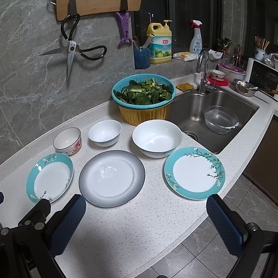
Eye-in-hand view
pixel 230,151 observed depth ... 46.7 centimeters
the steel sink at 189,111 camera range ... 93.6 centimeters
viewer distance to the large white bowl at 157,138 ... 53.3 centimeters
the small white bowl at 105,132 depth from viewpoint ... 54.9 centimeters
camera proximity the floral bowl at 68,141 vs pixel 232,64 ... the floral bowl at 68,141
